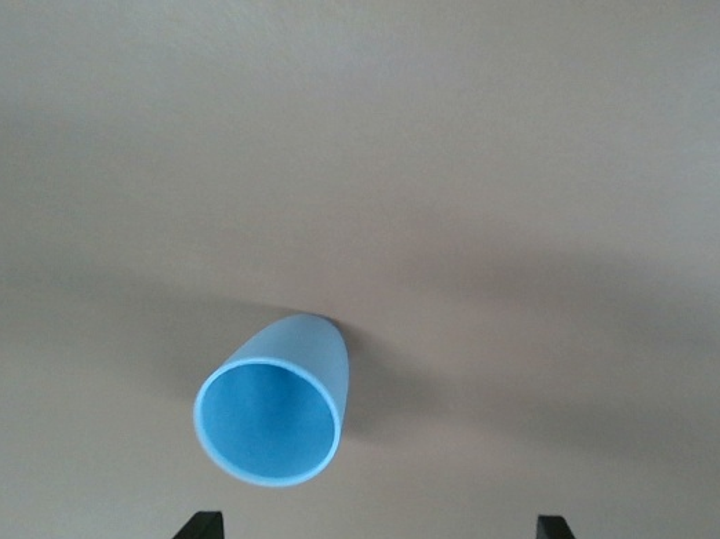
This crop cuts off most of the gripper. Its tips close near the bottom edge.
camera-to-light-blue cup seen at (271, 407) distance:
14 in.
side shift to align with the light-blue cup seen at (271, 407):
3 in to the left.
